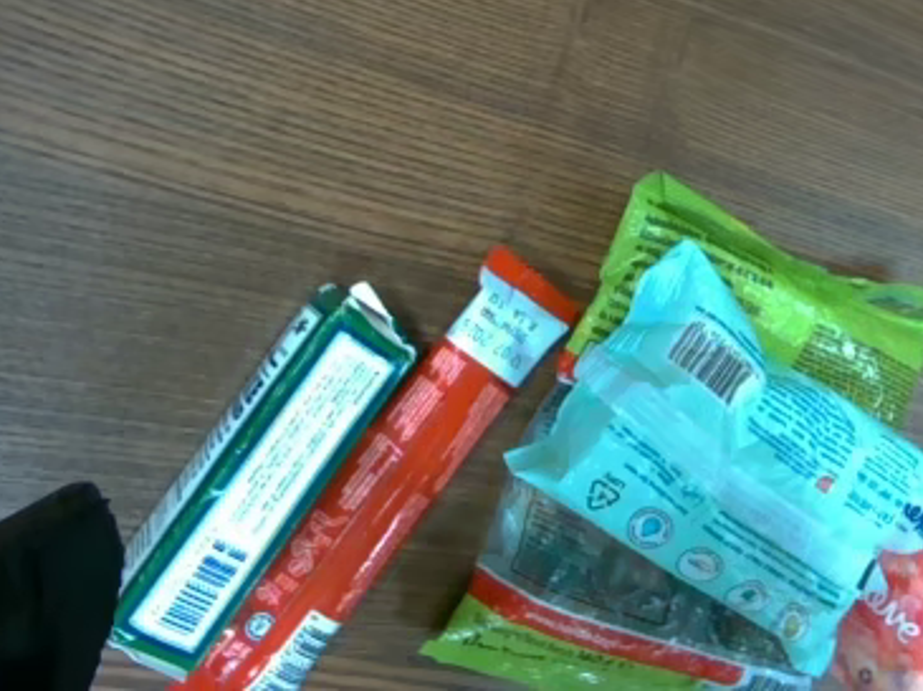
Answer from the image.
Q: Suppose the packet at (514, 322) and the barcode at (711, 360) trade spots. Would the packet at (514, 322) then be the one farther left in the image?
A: no
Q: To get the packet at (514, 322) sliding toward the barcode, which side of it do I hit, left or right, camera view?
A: left
